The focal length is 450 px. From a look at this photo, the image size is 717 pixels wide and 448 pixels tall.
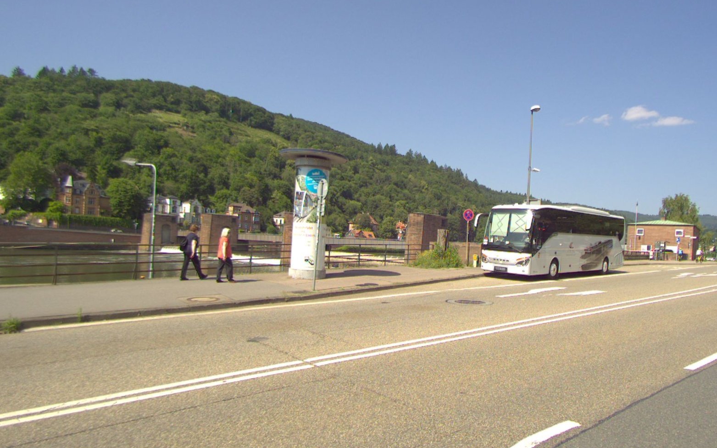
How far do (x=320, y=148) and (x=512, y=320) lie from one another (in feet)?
29.3

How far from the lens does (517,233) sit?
72.8 ft

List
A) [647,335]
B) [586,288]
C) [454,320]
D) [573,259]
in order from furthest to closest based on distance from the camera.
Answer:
[573,259] → [586,288] → [454,320] → [647,335]

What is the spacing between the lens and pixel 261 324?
8.57 metres

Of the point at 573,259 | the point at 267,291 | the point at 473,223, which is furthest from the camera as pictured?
the point at 573,259

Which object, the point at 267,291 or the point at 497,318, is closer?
the point at 497,318

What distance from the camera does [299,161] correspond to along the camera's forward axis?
52.3 feet

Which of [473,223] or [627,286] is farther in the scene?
[473,223]

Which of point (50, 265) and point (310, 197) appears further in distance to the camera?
point (310, 197)

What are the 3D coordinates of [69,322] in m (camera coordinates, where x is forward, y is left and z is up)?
(8.81, 5.37, -1.78)

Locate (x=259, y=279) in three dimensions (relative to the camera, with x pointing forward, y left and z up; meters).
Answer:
(14.61, 3.12, -1.71)

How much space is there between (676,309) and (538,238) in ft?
33.1

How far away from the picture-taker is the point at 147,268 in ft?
49.6

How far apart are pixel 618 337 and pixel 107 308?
9.71 m

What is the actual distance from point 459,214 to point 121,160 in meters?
16.3

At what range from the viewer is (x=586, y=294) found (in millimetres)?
13755

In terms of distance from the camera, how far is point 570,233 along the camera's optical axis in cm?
2253

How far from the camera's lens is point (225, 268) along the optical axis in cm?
1396

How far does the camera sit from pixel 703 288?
15847mm

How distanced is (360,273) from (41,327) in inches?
426

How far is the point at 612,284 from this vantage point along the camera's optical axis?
17.5 m

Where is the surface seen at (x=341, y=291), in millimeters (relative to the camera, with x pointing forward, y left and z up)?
(13534, 479, -1958)

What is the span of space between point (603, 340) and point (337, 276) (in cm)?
1035
